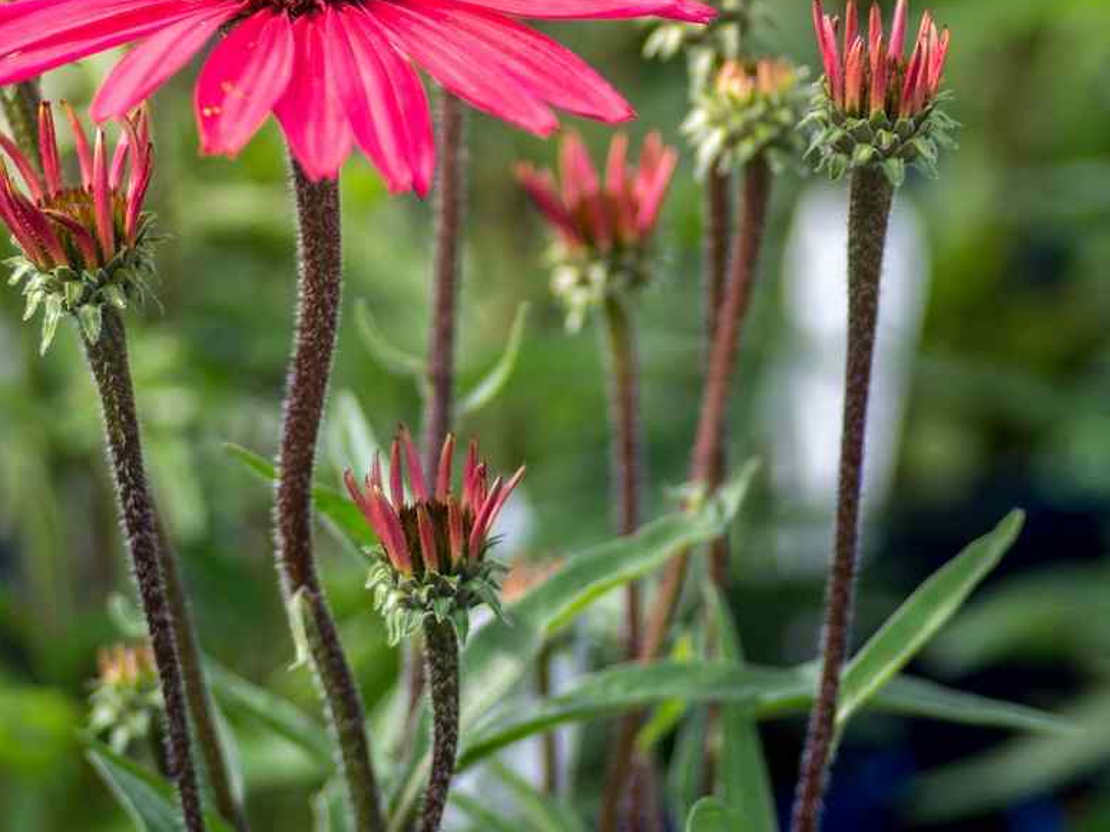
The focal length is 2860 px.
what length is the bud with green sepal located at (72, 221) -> 26 mm
